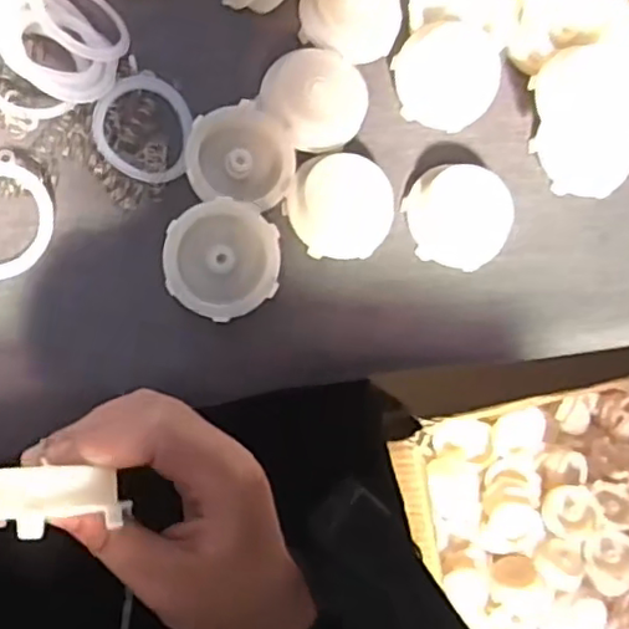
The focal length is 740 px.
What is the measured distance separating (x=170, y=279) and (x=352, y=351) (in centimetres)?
9.8

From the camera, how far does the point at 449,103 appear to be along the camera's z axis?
1.359ft

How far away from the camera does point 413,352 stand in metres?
0.39

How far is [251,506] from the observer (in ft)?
0.86

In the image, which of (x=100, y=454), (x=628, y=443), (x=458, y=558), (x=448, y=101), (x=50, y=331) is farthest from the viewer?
(x=628, y=443)

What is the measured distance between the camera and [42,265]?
1.111 feet

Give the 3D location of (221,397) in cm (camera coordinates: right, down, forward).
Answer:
(-4.7, 4.2, 37.1)

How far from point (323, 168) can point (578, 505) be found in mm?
604

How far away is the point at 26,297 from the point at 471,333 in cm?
22.6

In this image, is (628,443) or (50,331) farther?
(628,443)

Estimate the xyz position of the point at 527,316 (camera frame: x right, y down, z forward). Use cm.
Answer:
(10.9, 0.1, 41.0)

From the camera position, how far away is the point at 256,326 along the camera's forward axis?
373mm

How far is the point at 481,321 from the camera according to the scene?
15.91 inches

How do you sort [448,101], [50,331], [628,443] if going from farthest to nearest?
[628,443] → [448,101] → [50,331]

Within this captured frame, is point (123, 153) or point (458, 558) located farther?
point (458, 558)

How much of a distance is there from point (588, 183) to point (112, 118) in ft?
0.84

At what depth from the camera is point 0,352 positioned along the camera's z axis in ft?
1.07

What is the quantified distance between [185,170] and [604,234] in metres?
0.23

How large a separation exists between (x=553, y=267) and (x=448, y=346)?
0.08 m

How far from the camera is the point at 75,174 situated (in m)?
0.35

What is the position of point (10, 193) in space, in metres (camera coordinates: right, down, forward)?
(-0.143, -0.057, 0.335)

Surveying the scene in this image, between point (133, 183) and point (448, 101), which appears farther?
point (448, 101)

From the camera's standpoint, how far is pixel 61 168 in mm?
350
